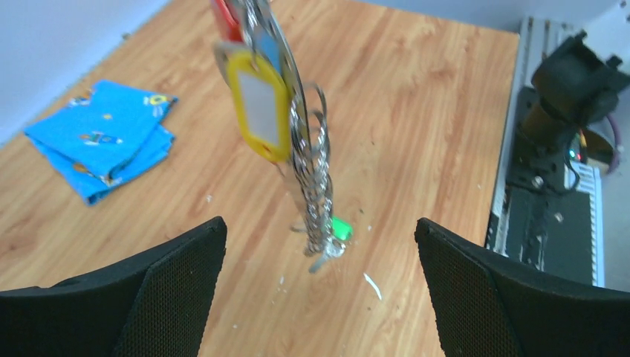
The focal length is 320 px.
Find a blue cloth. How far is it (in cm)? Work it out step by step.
Pixel: (103, 140)
Edge pixels: (56, 169), (169, 96)
Span in pixels = √((169 − 56)² + (169 − 96)²) = 135 px
True span ≈ 19.2 cm
Distance from the camera = focal length × true span / span in pixels = 320 × 19.2 / 135 = 45.5 cm
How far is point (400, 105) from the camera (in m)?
0.515
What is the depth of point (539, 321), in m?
0.065
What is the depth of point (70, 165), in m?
0.453
